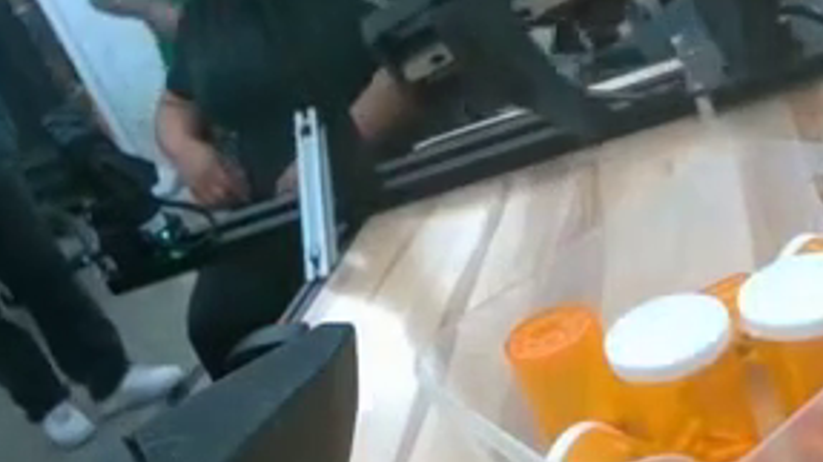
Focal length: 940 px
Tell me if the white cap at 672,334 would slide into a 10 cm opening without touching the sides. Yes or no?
Yes

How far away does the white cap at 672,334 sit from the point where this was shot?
320 mm

